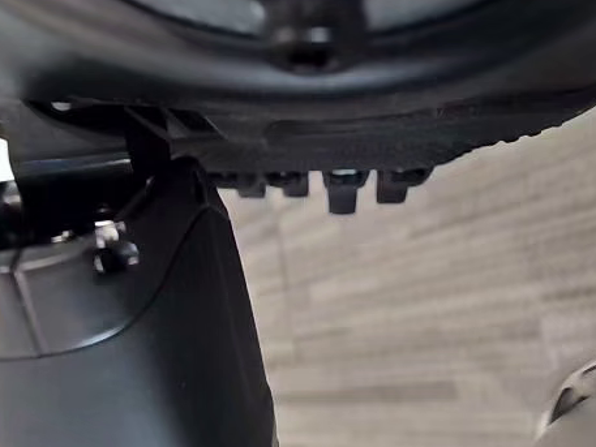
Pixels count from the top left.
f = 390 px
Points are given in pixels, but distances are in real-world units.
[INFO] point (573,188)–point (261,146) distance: 593 millimetres
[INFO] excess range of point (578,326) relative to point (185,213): 477 millimetres
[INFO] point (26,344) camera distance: 52 millimetres
